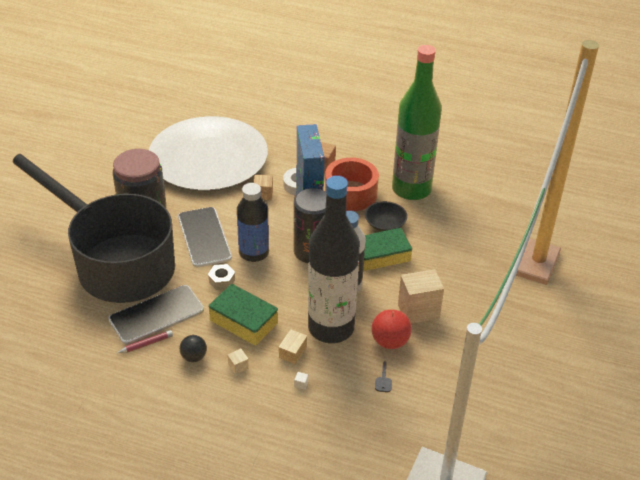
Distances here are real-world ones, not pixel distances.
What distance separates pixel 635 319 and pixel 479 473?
429 mm

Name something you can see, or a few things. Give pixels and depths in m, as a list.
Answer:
- block [421, 296]: 1.542 m
- jar [139, 174]: 1.675 m

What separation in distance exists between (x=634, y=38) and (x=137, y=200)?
1.258m

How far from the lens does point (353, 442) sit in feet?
4.623

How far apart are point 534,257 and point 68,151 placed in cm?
91.4

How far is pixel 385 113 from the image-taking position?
201.0 cm

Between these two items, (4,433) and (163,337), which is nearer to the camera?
(4,433)

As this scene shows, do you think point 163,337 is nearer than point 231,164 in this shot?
Yes

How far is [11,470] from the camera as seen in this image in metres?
1.363

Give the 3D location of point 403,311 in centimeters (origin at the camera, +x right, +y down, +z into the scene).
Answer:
(13.6, 11.7, 158.3)

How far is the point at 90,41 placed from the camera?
2.192 metres

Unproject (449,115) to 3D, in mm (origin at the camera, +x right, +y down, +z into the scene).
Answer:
(268, -258, 2009)

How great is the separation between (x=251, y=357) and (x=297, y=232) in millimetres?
240

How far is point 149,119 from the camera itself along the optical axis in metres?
1.979

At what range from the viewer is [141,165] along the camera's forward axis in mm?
1693

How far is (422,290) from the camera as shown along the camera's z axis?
1540mm

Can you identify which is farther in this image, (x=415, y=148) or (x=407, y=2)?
(x=407, y=2)

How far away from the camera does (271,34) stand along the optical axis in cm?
222.9
